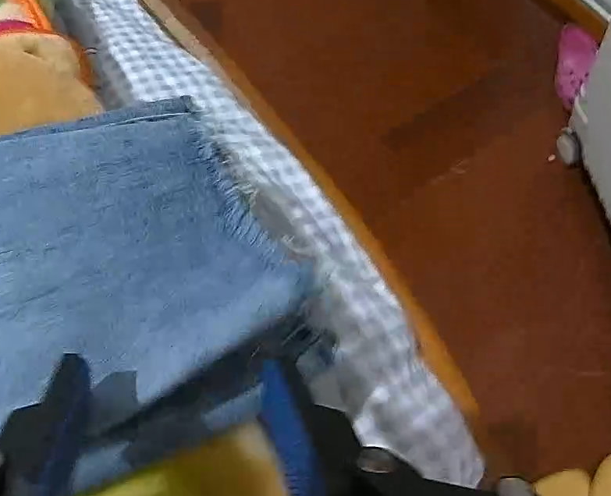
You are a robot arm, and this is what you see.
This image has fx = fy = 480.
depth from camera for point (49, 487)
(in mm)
Roughly 67 mm.
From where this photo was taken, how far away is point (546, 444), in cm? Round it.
Roughly 63 cm.
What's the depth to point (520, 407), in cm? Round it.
Roughly 65 cm.
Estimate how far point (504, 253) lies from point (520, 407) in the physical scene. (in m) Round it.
Roughly 0.24 m.
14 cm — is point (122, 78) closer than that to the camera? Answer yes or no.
No.
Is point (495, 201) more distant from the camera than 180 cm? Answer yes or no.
No.
